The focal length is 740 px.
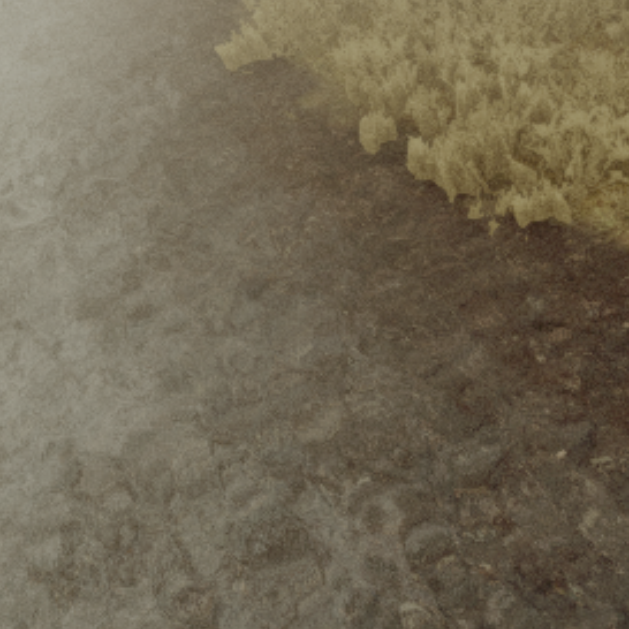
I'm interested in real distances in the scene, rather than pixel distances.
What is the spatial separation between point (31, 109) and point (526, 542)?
629cm

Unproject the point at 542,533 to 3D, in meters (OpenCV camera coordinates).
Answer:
(1.06, 1.04, 3.77)

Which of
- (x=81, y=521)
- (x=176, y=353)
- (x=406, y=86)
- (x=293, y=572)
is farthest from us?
(x=406, y=86)

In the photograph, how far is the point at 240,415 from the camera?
4.50 metres

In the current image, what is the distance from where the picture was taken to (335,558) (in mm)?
3870

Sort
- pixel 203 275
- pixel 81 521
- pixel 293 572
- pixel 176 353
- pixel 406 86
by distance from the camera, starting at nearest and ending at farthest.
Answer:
pixel 293 572
pixel 81 521
pixel 176 353
pixel 203 275
pixel 406 86

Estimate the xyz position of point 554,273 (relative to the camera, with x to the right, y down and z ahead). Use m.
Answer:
(1.41, -0.26, 4.68)

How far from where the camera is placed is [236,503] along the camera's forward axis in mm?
4158

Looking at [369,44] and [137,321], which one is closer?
[137,321]

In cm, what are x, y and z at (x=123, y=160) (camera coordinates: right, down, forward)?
(-174, -140, 641)

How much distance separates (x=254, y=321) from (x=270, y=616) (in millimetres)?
1881

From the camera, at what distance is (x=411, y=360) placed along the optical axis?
4.50 meters

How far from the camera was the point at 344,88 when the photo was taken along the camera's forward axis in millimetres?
6301

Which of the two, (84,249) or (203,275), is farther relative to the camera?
(84,249)

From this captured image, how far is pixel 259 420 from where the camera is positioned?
4454 millimetres

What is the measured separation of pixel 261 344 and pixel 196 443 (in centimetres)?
78

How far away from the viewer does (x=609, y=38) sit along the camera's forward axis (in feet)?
19.6

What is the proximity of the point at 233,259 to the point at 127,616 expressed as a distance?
98.3 inches

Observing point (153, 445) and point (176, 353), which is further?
point (176, 353)

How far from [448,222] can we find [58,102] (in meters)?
4.48

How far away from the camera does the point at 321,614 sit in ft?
12.2

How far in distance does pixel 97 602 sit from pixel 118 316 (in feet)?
6.61

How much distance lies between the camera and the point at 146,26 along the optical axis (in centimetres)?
788
